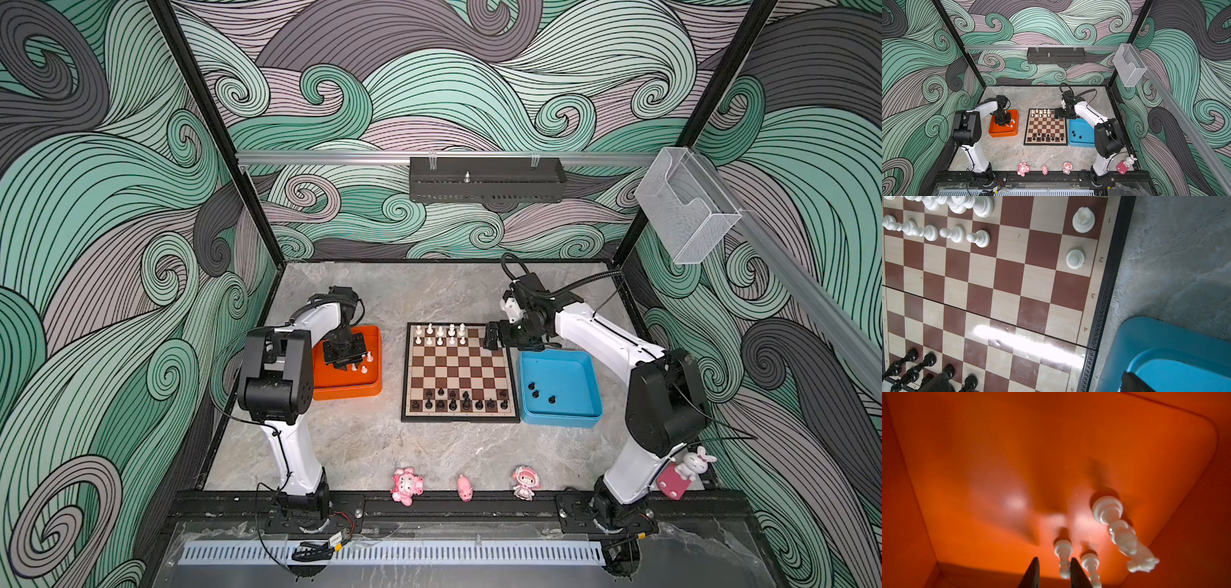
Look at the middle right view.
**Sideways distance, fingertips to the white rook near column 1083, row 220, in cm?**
right 4.1 cm

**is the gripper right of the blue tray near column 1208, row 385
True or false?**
false

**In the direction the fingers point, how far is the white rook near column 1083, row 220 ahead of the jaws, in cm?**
8.4 cm

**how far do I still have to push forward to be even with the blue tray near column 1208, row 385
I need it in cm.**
3.6 cm

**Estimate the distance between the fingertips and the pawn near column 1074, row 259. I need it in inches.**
3.7 in

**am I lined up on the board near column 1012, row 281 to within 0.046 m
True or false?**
true

